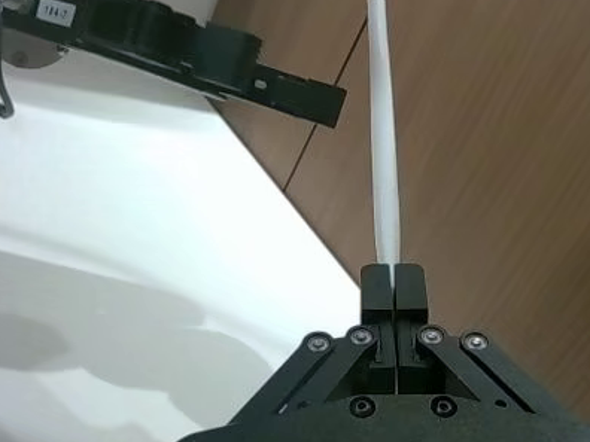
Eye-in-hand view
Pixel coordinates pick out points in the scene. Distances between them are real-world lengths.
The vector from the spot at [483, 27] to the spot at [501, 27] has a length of 0.03 m.
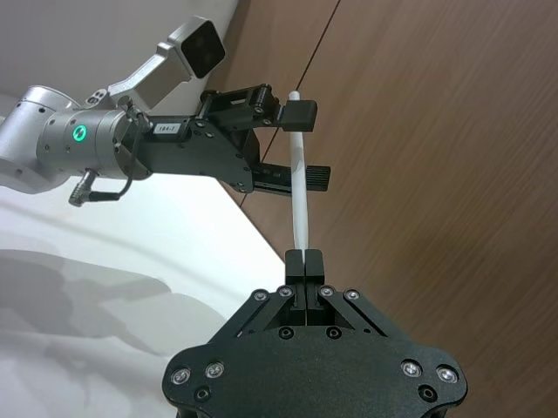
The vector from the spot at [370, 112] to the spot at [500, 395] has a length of 0.49 m.
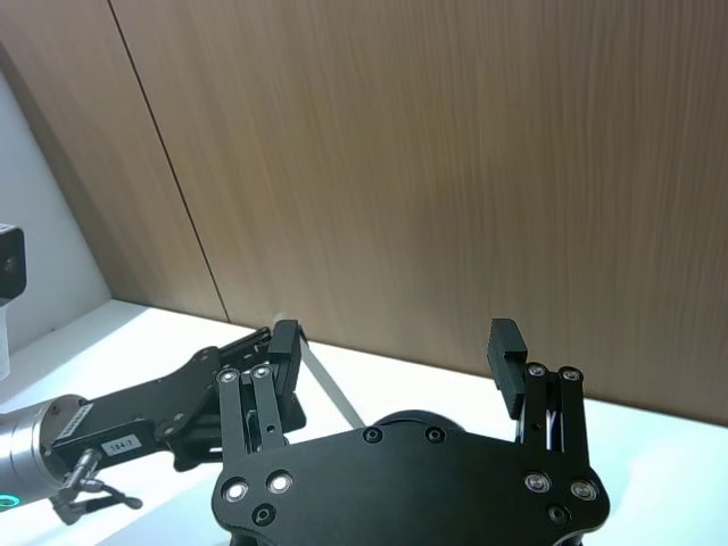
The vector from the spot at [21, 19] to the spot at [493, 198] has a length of 0.75 m.
